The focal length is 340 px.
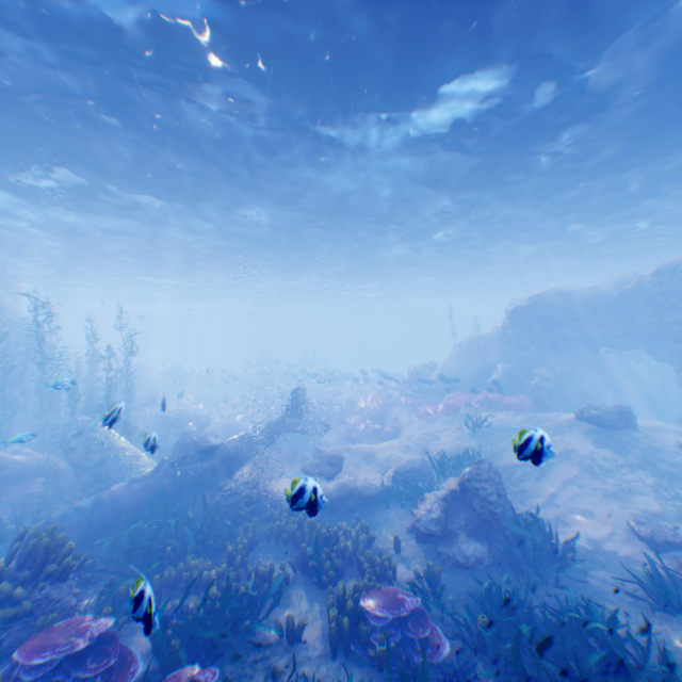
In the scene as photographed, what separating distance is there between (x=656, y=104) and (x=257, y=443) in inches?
711

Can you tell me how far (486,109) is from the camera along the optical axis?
34.4 ft

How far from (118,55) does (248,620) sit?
1322 centimetres

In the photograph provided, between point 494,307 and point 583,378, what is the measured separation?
168 ft

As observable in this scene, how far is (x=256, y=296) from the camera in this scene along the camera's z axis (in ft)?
160

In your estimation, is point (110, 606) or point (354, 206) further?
point (354, 206)

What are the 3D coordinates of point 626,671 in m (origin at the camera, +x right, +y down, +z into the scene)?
(4.08, 4.74, 4.89)

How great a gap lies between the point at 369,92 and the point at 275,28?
119 inches

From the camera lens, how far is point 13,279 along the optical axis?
27547 millimetres

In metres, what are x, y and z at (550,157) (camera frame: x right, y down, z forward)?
(8.15, -7.15, 13.27)

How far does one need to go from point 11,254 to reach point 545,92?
111ft

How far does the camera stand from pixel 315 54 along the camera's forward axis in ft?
27.6

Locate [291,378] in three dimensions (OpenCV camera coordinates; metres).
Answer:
(-5.98, 4.57, 41.16)

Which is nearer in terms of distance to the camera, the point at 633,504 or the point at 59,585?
the point at 59,585

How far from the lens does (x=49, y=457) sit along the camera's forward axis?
14.1m

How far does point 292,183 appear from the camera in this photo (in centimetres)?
1508

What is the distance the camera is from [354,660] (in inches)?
236

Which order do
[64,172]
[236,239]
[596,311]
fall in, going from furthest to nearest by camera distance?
[236,239] > [596,311] > [64,172]

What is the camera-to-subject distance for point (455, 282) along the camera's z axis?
132ft

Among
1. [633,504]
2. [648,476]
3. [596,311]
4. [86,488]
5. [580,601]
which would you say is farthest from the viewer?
[596,311]

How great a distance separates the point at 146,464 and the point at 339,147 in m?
14.3

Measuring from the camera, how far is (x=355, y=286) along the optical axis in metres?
41.3

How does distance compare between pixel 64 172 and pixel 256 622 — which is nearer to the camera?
pixel 256 622
